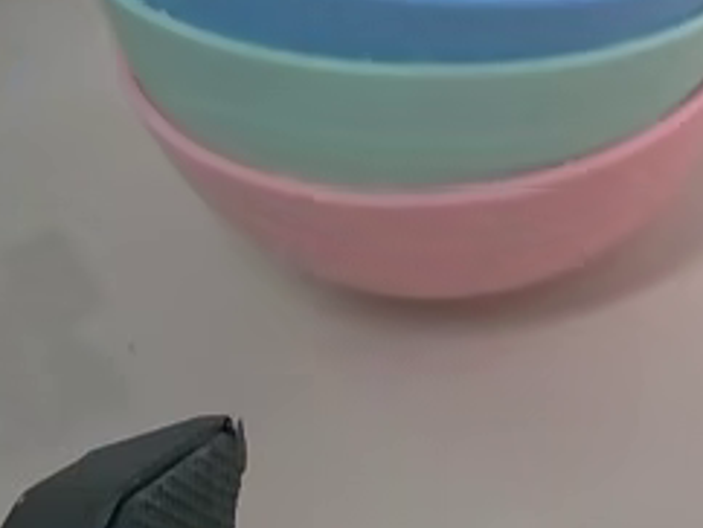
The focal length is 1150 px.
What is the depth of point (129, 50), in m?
0.21
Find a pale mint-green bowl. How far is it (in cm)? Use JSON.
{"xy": [335, 123], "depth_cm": 19.4}
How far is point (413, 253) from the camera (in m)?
0.21
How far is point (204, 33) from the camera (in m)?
0.19
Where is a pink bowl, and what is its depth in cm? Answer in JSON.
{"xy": [472, 239], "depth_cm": 21.1}
